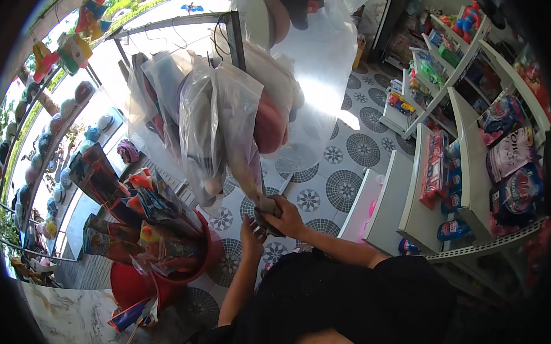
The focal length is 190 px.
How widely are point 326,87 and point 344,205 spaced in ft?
3.025

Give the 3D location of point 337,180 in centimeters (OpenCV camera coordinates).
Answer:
(53.2, 7.5, 152.6)

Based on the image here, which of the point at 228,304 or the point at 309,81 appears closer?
the point at 228,304

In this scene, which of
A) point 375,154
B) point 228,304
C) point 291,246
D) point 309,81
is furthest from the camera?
point 375,154

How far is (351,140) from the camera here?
1.719m

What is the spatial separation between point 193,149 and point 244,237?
0.260 metres

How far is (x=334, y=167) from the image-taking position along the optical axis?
1.571 m

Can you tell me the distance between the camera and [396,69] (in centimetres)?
237.5

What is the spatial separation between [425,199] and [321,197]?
90.7cm

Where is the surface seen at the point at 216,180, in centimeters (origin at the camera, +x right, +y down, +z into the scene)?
(-13.3, 2.0, 40.5)

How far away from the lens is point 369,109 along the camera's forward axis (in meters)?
1.944

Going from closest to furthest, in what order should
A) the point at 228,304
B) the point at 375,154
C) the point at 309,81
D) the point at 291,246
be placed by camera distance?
the point at 228,304 < the point at 309,81 < the point at 291,246 < the point at 375,154

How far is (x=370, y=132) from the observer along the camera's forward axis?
1776mm

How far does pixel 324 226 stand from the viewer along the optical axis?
1.355 meters

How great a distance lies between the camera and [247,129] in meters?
0.313

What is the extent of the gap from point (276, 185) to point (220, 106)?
1.182 m

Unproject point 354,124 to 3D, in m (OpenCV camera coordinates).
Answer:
(0.825, -0.495, 1.786)

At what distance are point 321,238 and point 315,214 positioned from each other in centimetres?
100.1

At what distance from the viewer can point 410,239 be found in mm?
571

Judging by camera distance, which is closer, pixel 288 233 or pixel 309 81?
pixel 288 233

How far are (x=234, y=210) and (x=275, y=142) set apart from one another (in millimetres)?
995

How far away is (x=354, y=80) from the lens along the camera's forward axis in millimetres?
2183
